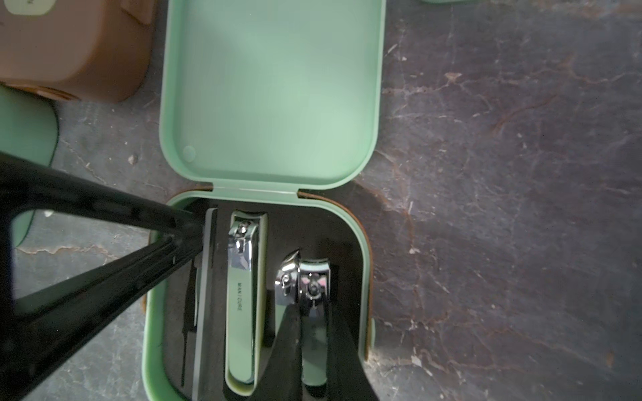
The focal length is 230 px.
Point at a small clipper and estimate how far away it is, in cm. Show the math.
Pixel: (244, 231)
Endpoints: (238, 380), (245, 213)
Apparent size = √((245 − 238)² + (380 − 213)²) = 167 px
True size ≈ 7.5 cm
Depth = focal length × true size / apparent size = 230 × 7.5 / 167 = 10.3 cm
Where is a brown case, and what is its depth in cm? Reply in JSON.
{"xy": [74, 52], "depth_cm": 11.6}
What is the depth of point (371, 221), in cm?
11.3
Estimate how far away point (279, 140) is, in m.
0.115
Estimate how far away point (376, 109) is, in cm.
10.9
